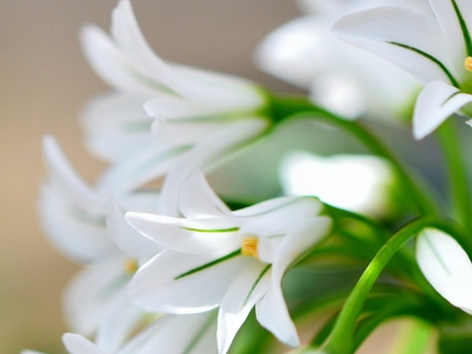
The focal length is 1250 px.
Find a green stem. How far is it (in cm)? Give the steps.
Position in the image: (361, 136)
Edge pixels: (273, 96), (437, 207)
Size in the image = √((437 - 273)² + (207 - 96)²) = 198 px
Actual size ≈ 1.5 cm
Distance = focal length · actual size / size in the image = 1250 · 1.5 / 198 = 9.5 cm
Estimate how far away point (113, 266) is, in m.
0.091
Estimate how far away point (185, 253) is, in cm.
7.8
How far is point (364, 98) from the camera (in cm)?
11.5
